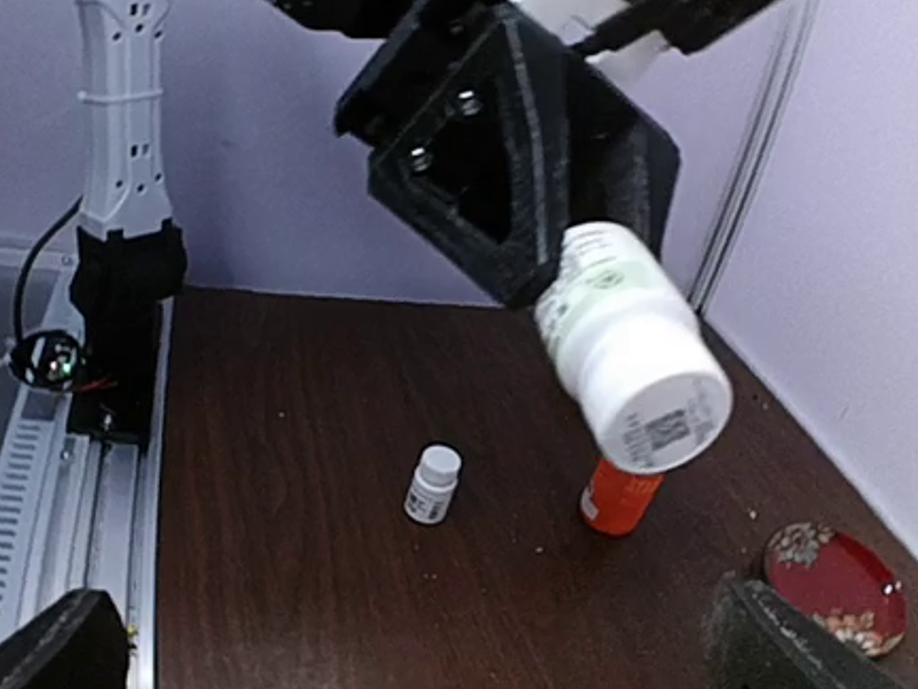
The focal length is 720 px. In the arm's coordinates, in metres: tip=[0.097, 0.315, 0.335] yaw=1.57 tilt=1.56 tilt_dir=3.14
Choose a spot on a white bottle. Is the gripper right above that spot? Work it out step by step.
White bottle: at (630, 351)
Going straight down, the gripper lands: below the picture
Error right in the picture ≈ 0.032 m
Error up in the picture ≈ 0.042 m
Picture right, in the arm's axes = (cos(yaw), sin(yaw)) = (cos(1.57), sin(1.57)) = (0.001, 1.000)
Picture up, in the arm's axes = (-sin(yaw), cos(yaw)) = (-1.000, 0.001)
Move = error right * picture right + error up * picture up = 0.032 * (0.001, 1.000) + 0.042 * (-1.000, 0.001) = (-0.042, 0.032) m
New position = tip + move = (0.097, 0.315) + (-0.042, 0.032) = (0.055, 0.347) m
Distance to move = sqrt((-0.042)^2 + 0.032^2) = 0.053 m
Lined up (within 0.02 m)? 0.053 >= 0.02, so no
